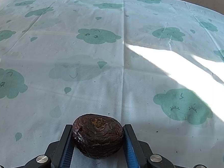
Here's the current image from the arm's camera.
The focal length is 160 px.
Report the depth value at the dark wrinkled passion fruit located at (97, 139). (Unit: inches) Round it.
About 4 in.

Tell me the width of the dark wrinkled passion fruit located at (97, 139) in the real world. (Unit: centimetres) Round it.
4 cm or so.

